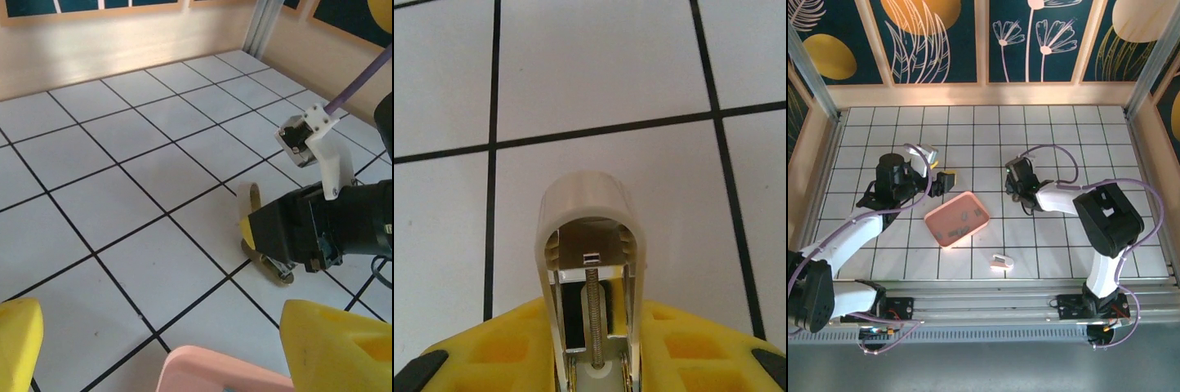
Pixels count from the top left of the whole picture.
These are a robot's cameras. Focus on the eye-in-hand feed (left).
**Question:** You're trying to reach the stapler @ (272, 269). Move left or right?
Options: right | left
**Answer:** right

**Question:** What is the distance between the camera and the stapler @ (272, 269)?
Options: 65.1 cm | 17.6 cm | 33.9 cm | 125.0 cm
**Answer:** 33.9 cm

